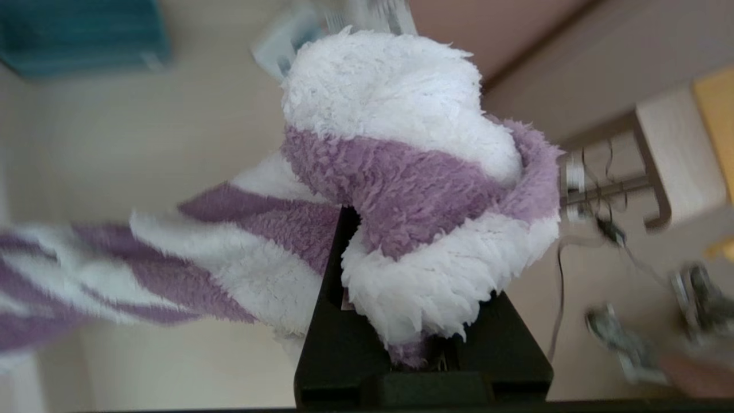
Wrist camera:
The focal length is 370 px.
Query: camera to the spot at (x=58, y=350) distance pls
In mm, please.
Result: Around 293 mm.
